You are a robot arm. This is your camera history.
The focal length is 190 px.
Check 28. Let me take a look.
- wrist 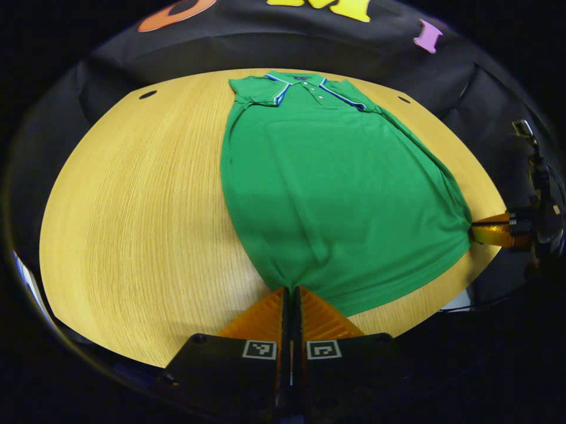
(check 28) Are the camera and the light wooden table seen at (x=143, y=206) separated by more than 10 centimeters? yes
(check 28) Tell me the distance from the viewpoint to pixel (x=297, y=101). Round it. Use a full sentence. The camera sees pixel (x=297, y=101) at a depth of 30 centimeters.
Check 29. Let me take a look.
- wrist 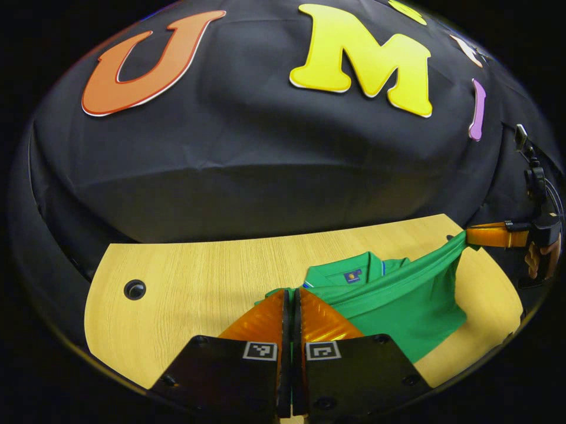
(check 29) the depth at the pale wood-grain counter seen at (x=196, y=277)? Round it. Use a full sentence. The depth at the pale wood-grain counter seen at (x=196, y=277) is 30 centimeters.
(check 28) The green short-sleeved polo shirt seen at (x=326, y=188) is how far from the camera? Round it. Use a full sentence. The image puts the green short-sleeved polo shirt seen at (x=326, y=188) at a depth of 20 centimeters.
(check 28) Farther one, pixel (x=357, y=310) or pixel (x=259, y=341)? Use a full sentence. Depth comparison of pixel (x=357, y=310) and pixel (x=259, y=341): the farther is pixel (x=357, y=310).
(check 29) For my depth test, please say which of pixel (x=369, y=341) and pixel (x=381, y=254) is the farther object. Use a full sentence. Given pixel (x=369, y=341) and pixel (x=381, y=254), the farther one from the lens is pixel (x=381, y=254).
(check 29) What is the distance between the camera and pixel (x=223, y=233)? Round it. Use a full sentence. From the lens, pixel (x=223, y=233) is about 39 centimeters away.
